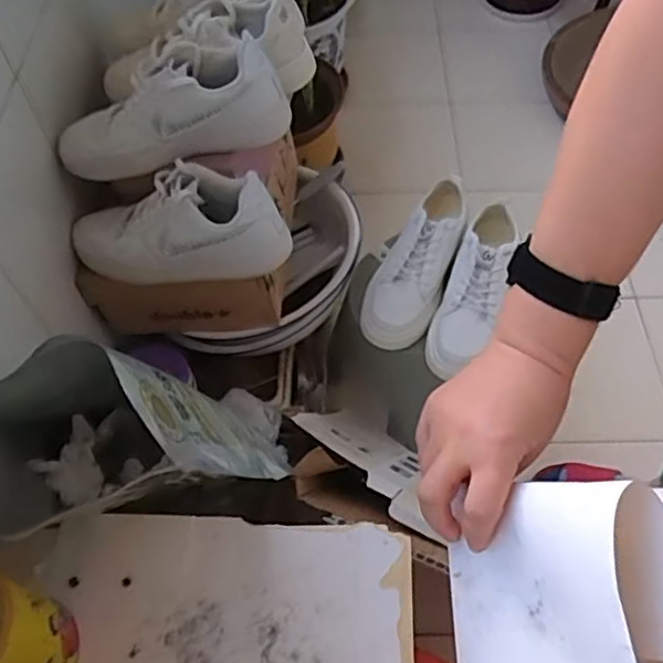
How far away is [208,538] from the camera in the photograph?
64.1 centimetres

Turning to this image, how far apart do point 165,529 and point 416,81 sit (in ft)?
4.961

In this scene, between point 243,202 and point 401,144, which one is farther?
point 401,144

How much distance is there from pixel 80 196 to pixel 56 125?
0.264 m

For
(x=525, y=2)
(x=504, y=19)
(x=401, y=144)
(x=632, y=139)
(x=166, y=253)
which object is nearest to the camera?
(x=632, y=139)

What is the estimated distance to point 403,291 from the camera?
971mm

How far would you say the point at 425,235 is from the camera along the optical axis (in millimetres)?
980

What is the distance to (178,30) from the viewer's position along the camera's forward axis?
847 mm

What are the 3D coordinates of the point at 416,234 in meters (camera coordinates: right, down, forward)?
(0.124, -0.142, 0.982)

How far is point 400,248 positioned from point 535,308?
0.601 metres

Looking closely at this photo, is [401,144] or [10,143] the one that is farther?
[401,144]

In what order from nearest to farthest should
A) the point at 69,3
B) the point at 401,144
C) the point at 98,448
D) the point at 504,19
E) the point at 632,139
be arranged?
the point at 632,139
the point at 98,448
the point at 69,3
the point at 401,144
the point at 504,19

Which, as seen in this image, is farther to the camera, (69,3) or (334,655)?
(69,3)

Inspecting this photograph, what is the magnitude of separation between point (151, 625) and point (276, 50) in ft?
2.097

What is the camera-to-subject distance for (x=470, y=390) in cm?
42.2

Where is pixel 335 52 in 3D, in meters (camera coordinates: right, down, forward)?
(0.009, -0.669, 1.606)

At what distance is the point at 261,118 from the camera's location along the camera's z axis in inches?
30.59

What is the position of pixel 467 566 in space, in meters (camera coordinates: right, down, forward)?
(0.084, 0.145, 0.414)

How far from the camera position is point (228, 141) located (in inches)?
31.08

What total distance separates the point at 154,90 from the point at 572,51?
130.9cm

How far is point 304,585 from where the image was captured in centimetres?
61.7

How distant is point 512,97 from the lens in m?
1.699

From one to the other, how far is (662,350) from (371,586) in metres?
0.963
